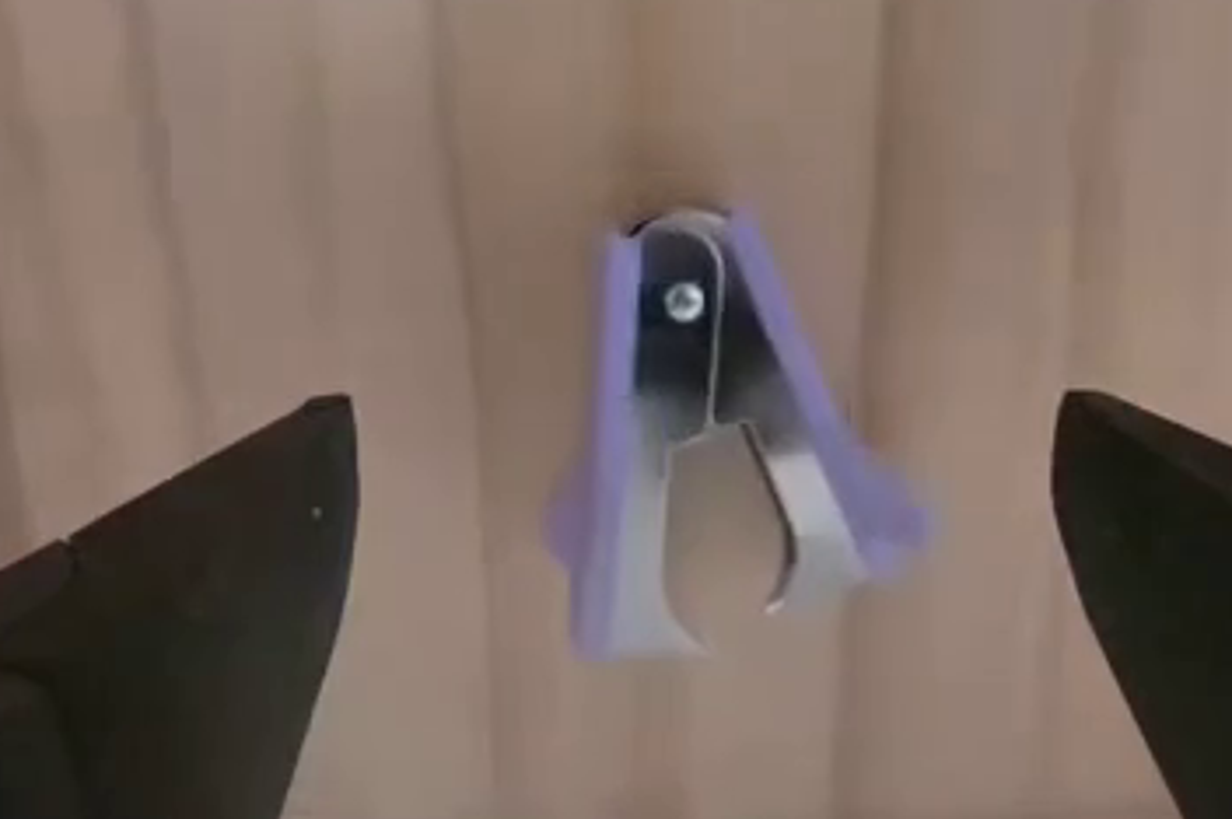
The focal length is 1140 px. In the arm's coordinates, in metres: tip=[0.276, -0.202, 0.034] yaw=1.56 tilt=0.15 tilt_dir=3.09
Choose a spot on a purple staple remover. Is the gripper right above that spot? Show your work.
Purple staple remover: at (708, 365)
Where the gripper would land: (694, 347)
Offset right in the image ≈ 0.002 m
Offset up in the image ≈ -0.002 m
Image right, in the arm's axes = (cos(yaw), sin(yaw)) = (cos(1.56), sin(1.56)) = (0.011, 1.000)
Image up, in the arm's axes = (-sin(yaw), cos(yaw)) = (-1.000, 0.011)
Move = offset right × image right + offset up × image up = 0.002 × (0.011, 1.000) + (-0.002) × (-1.000, 0.011) = (0.002, 0.002) m
Target = tip + move = (0.276, -0.202) + (0.002, 0.002) = (0.278, -0.200) m
Length of the move = √(0.002² + 0.002²) = 0.003 m
Lined up (within 0.02 m)? 0.003 < 0.02, so yes
